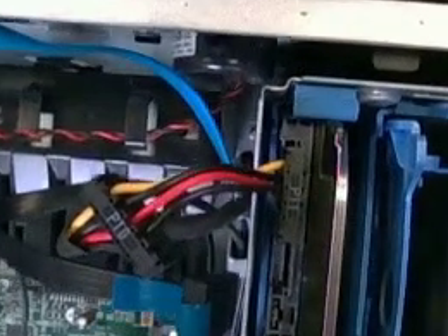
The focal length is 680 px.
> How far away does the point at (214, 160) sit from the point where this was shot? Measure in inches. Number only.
9.2
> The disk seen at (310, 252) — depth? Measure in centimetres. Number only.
18.3
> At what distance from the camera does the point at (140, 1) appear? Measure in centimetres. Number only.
16.5
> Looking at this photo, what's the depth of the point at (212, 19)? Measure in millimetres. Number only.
164
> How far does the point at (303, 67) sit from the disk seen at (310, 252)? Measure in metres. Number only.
0.050
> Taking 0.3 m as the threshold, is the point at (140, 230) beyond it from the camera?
Nope.
